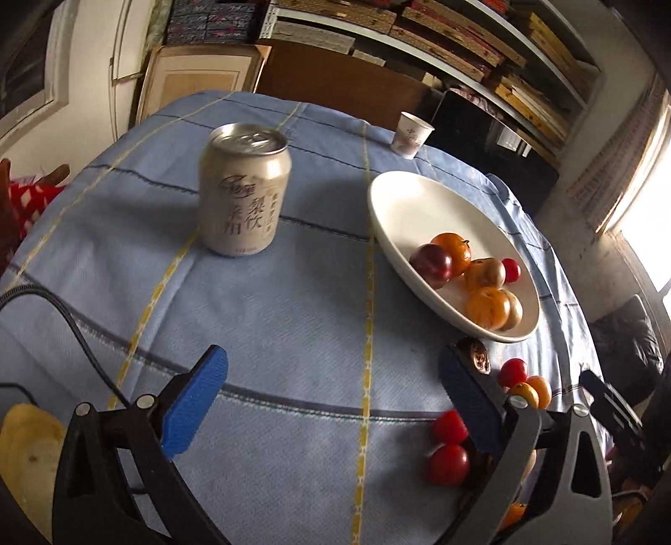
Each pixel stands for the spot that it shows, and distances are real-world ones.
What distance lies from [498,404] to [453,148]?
4.524 feet

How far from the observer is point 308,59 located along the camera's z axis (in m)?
0.89

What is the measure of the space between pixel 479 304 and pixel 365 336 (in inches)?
4.22

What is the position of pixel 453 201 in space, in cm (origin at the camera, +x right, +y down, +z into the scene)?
(18.5, -11.4, 34.9)

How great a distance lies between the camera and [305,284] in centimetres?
20.2

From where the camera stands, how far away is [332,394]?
154 mm

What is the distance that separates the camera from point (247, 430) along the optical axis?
0.12 m

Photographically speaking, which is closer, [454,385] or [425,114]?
[454,385]

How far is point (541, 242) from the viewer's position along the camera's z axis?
0.47 metres

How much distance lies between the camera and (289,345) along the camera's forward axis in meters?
0.17

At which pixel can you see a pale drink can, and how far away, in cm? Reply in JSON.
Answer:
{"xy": [243, 193], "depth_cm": 14.8}

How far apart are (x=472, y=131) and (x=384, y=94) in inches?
19.09

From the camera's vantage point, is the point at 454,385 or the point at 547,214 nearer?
the point at 454,385

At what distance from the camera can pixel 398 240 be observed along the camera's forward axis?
26.6 cm

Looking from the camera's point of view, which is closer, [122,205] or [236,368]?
[236,368]

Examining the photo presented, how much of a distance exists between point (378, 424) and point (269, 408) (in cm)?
7.3

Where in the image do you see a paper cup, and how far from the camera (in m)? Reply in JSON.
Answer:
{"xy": [410, 134], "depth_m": 0.429}

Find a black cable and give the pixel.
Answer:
[73, 322]

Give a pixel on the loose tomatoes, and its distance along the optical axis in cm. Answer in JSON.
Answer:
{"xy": [449, 463], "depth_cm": 11.9}

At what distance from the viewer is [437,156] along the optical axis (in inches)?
21.43

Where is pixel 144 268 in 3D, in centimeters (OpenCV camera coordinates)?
(-14.3, -0.6, 15.9)

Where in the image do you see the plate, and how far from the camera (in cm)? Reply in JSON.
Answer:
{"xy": [420, 201], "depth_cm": 33.0}
